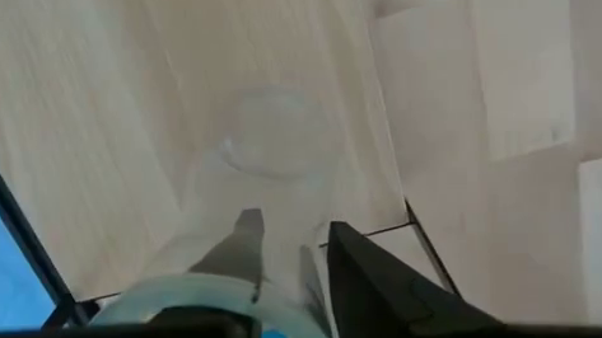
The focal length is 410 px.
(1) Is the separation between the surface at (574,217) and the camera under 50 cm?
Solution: yep
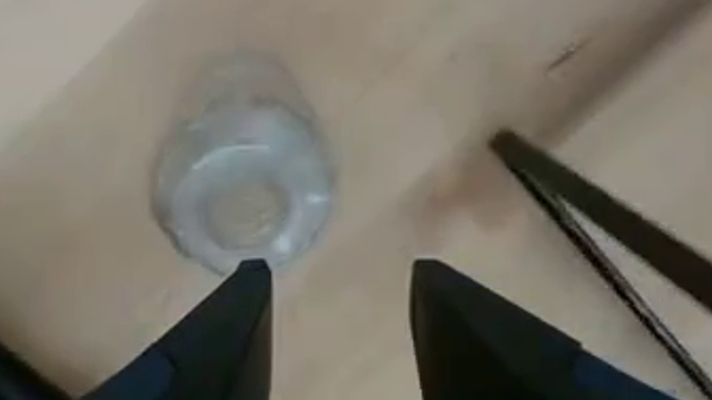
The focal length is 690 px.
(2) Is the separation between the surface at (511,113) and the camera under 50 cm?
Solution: yep
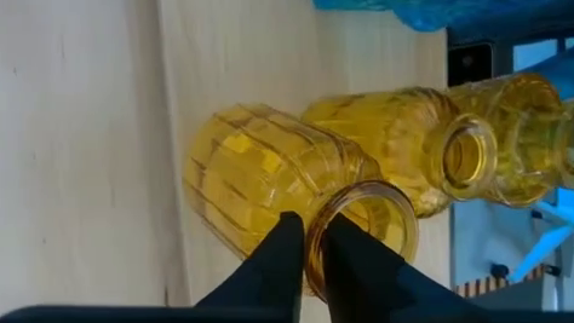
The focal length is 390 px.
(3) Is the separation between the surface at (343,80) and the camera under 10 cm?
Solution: nope
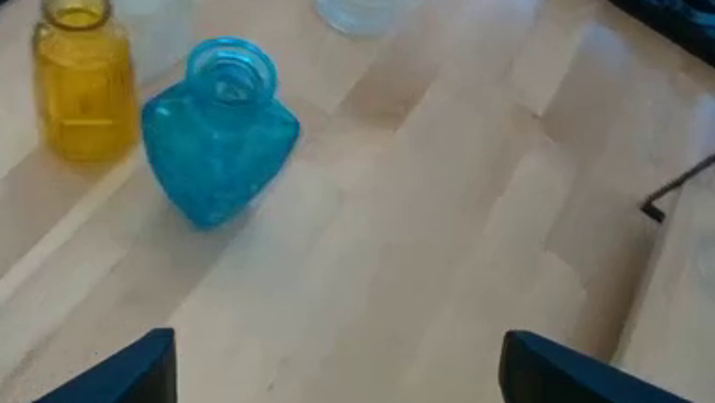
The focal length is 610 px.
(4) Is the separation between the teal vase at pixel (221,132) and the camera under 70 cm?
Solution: yep
